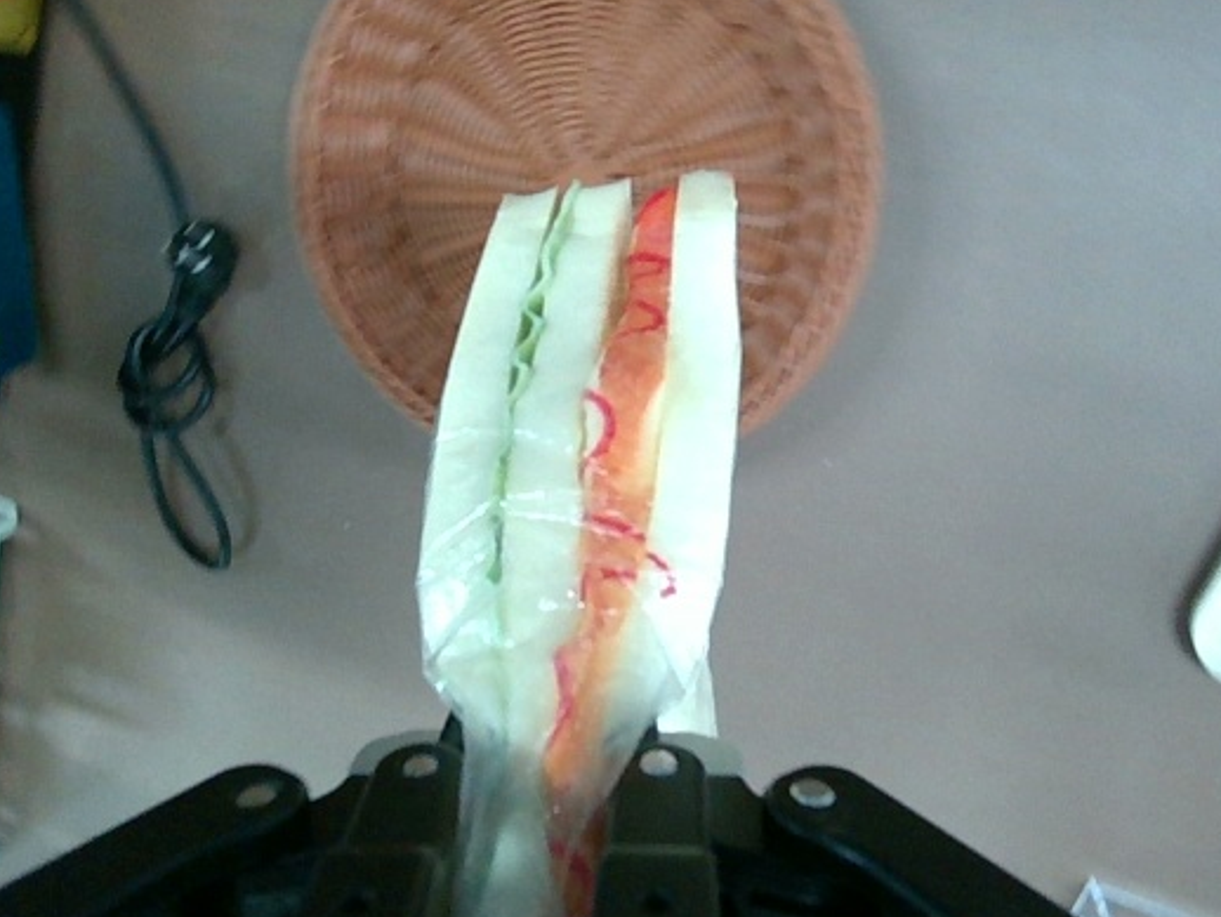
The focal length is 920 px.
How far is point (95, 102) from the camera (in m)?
0.538
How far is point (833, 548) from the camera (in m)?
0.520
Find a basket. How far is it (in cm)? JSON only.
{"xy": [416, 78], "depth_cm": 48.2}
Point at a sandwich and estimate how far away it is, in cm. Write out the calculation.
Position in the image: (576, 477)
Edges: (420, 544), (723, 571)
Size in the image = √((723 - 420)² + (571 - 544)²) = 304 px
Physical size ≈ 4.8 cm
Depth = focal length × physical size / size in the image = 920 × 4.8 / 304 = 14.5 cm
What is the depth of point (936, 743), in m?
0.538
